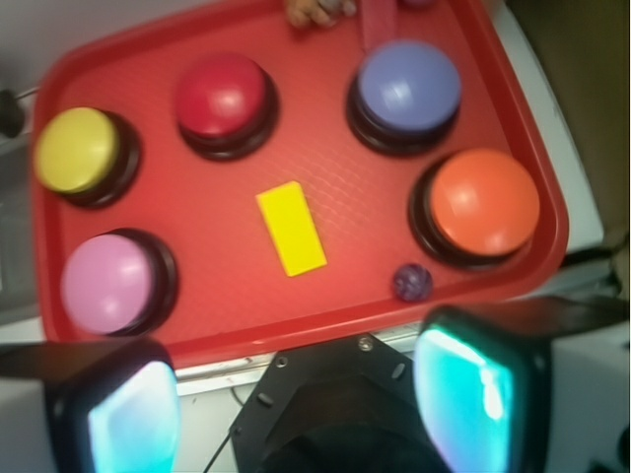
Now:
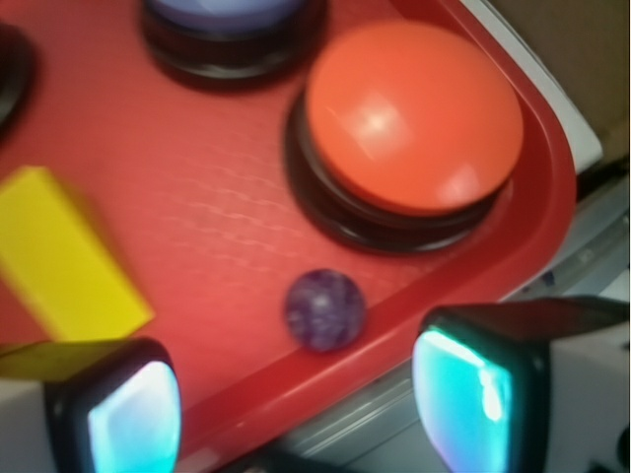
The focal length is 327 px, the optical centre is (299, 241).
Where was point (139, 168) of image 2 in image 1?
[332, 187]
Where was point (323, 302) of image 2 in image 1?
[415, 278]
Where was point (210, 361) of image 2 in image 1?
[350, 291]
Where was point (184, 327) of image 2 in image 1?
[341, 273]
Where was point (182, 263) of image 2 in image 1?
[346, 242]
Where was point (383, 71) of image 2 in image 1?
[473, 180]
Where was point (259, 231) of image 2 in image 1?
[387, 235]
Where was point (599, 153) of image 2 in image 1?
[600, 239]
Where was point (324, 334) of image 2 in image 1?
[411, 292]
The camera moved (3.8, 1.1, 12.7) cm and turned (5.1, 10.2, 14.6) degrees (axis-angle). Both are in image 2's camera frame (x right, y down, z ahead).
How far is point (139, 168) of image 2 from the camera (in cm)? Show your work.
In image 1: (332, 187)
Lens distortion: small
Without the rotation = (332, 187) rotated by (-5.1, -10.2, -14.6) degrees = (263, 217)
Parallax in x = 263 - 139 = 124 px
Pixels from centre = 263 - 299 = -36 px
Depth = (focal length * move right - pixels from centre * move ahead) / parallax = (327 * 3.8 - (-36) * 12.7) / 124 = (1242.6 - (-457.2)) / 124 = 1699.8 / 124 = 13.7 cm
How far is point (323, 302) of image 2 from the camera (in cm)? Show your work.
In image 1: (415, 278)
Lens distortion: small
Without the rotation = (415, 278) rotated by (-5.1, -10.2, -14.6) degrees = (363, 283)
Parallax in x = 363 - 323 = 40 px
Pixels from centre = 363 - 299 = 64 px
Depth = (focal length * move right - pixels from centre * move ahead) / parallax = (327 * 3.8 - 64 * 12.7) / 40 = (1242.6 - 812.8) / 40 = 429.8 / 40 = 10.7 cm
